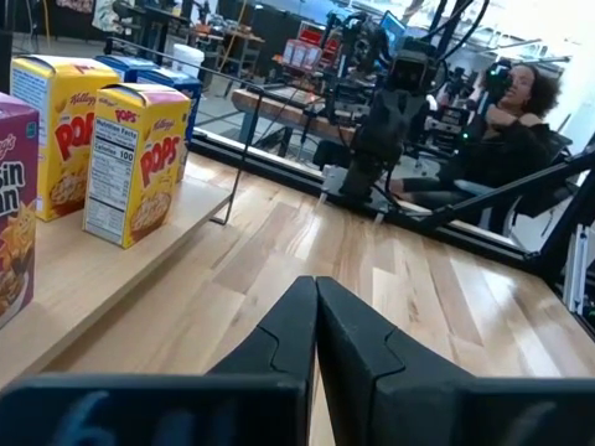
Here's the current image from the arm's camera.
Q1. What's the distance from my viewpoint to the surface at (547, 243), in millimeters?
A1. approx. 723 millimeters

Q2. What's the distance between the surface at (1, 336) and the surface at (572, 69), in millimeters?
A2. approx. 5429 millimeters

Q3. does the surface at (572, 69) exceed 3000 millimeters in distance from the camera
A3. yes

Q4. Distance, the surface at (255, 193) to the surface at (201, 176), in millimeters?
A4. approx. 96 millimeters

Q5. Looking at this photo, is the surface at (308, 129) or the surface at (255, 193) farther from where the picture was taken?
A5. the surface at (308, 129)

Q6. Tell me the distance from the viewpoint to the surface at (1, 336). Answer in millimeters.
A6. approx. 216 millimeters

